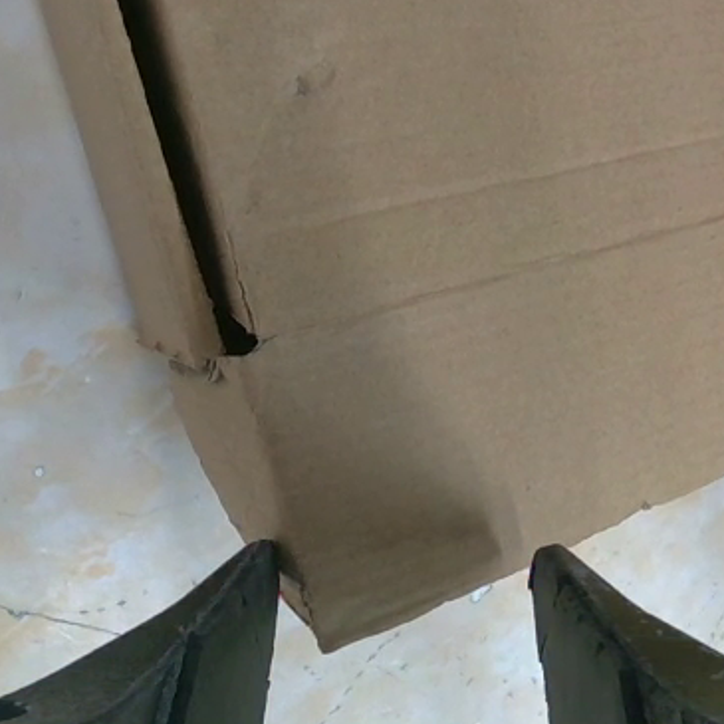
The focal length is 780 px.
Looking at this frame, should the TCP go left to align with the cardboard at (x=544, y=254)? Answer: no
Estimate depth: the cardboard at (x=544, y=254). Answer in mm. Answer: 148 millimetres
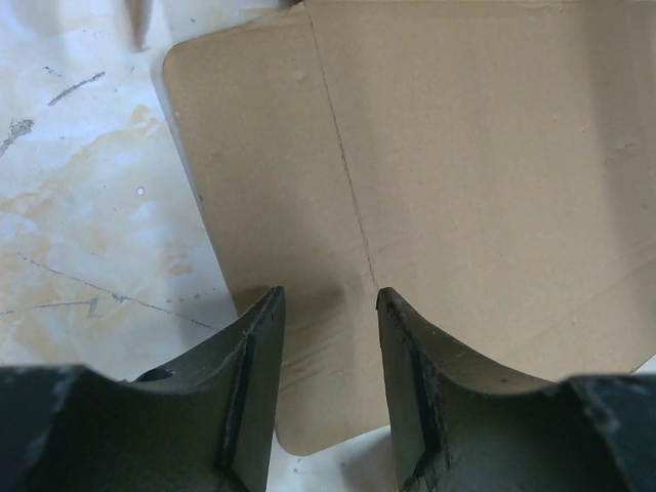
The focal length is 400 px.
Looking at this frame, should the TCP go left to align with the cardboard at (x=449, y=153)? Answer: no
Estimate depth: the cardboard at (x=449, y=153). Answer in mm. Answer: 191 millimetres
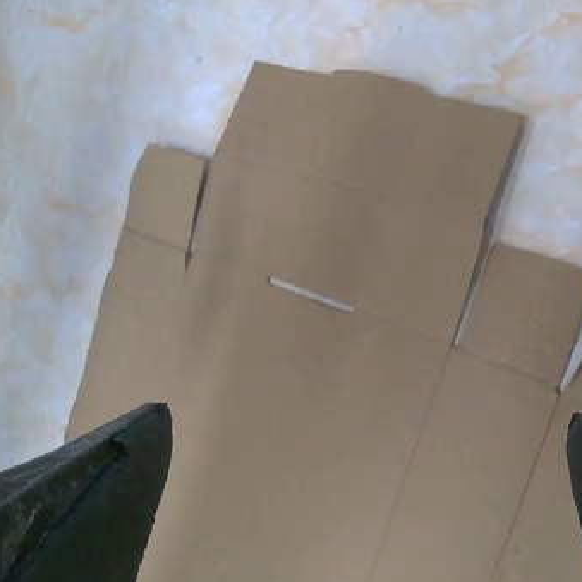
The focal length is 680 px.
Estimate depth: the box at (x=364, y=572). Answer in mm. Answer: 368 millimetres
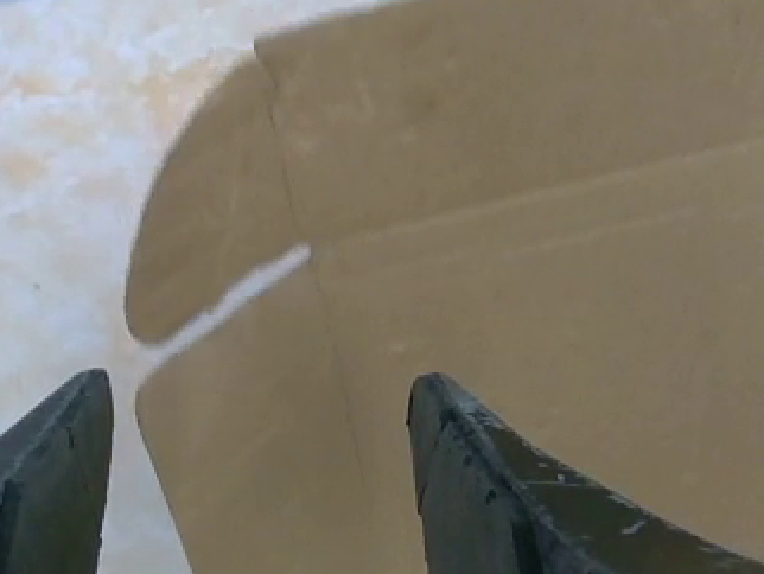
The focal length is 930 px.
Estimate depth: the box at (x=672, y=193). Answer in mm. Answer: 249 millimetres
